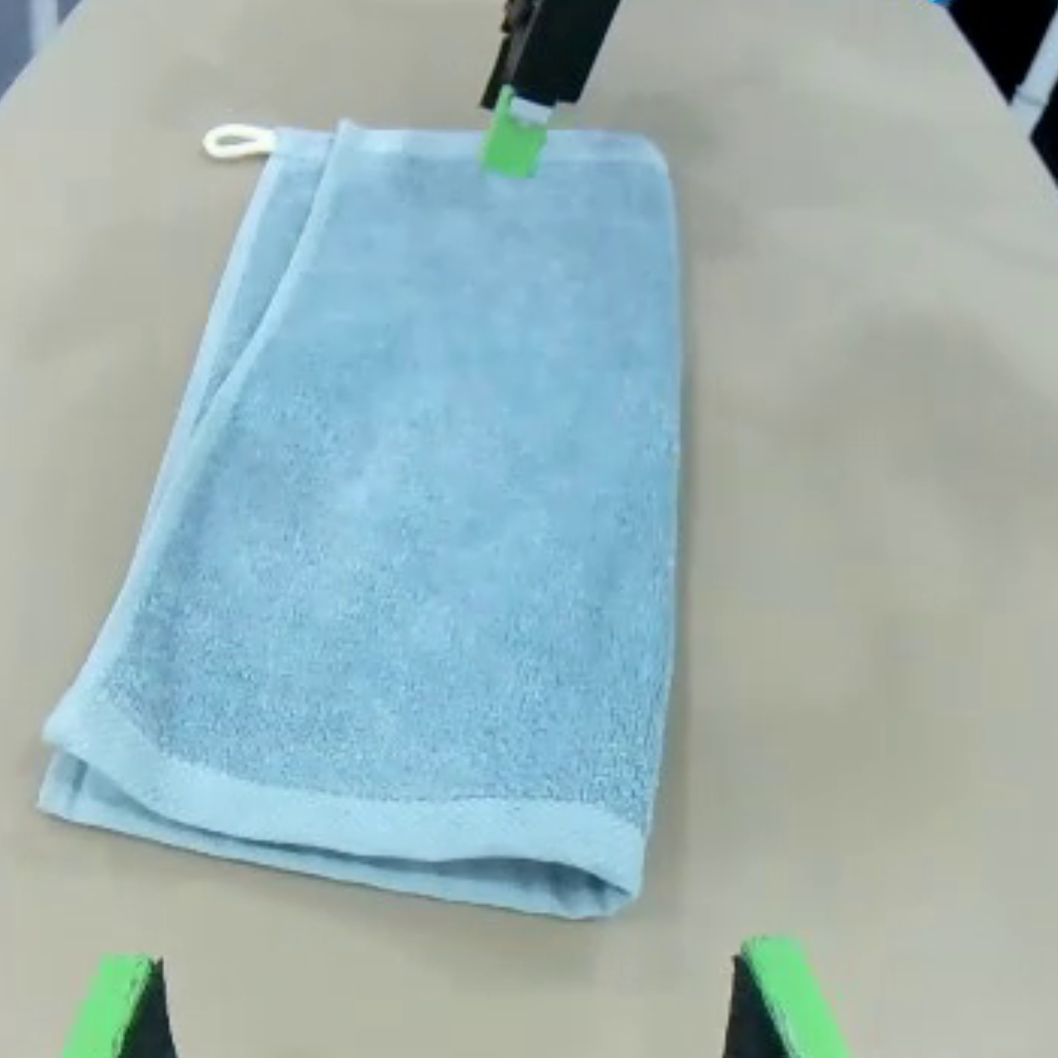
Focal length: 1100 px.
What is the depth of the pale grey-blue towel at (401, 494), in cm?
37.1
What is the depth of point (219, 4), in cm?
54.8
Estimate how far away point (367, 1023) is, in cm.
27.0
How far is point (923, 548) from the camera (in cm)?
37.3
